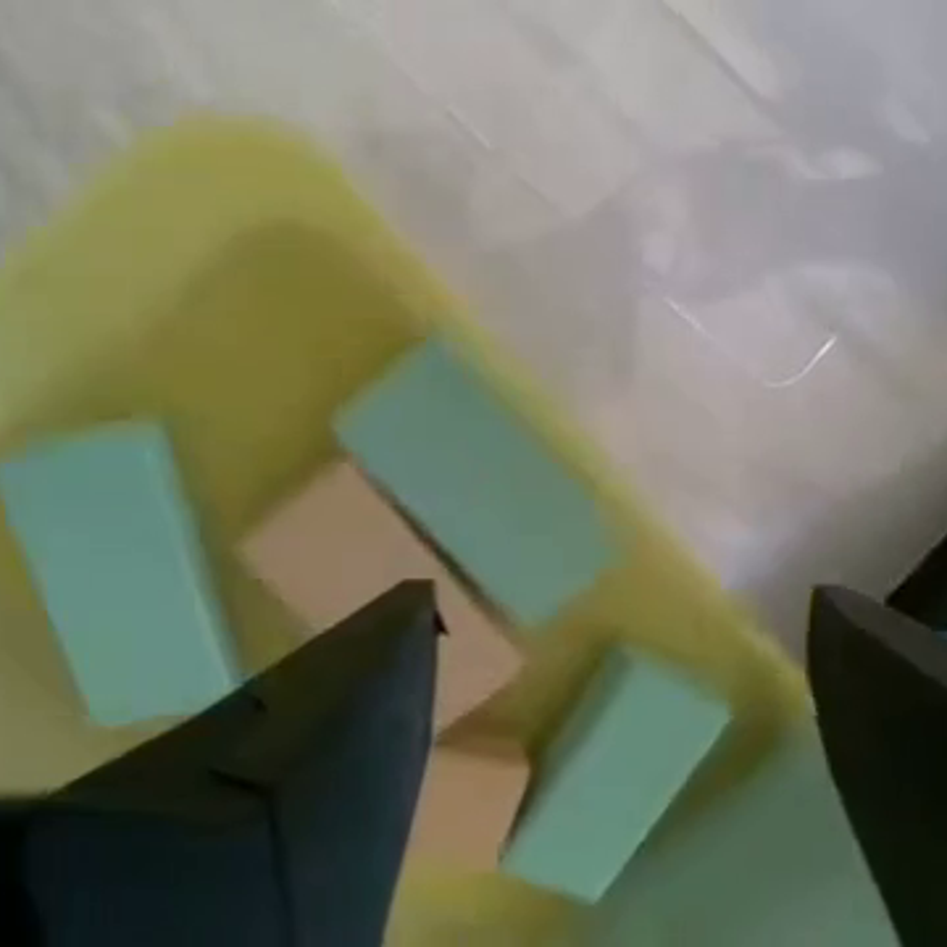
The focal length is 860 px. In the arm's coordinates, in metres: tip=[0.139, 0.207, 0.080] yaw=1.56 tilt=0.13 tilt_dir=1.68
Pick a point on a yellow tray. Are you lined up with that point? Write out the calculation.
Yellow tray: pixel (30, 316)
Going straight down, the gripper lands at: (559, 449)
Gap right in the picture ≈ -0.104 m
Gap up in the picture ≈ 0.027 m
Picture right, in the arm's axes = (cos(yaw), sin(yaw)) = (cos(1.56), sin(1.56)) = (0.011, 1.000)
Picture up, in the arm's axes = (-sin(yaw), cos(yaw)) = (-1.000, 0.011)
Move = gap right * picture right + gap up * picture up = -0.104 * (0.011, 1.000) + 0.027 * (-1.000, 0.011) = (-0.028, -0.104) m
New position = tip + move = (0.139, 0.207) + (-0.028, -0.104) = (0.111, 0.103) m
Distance to move = sqrt((-0.028)^2 + (-0.104)^2) = 0.108 m
Lined up (within 0.02 m)? 0.108 >= 0.02, so no
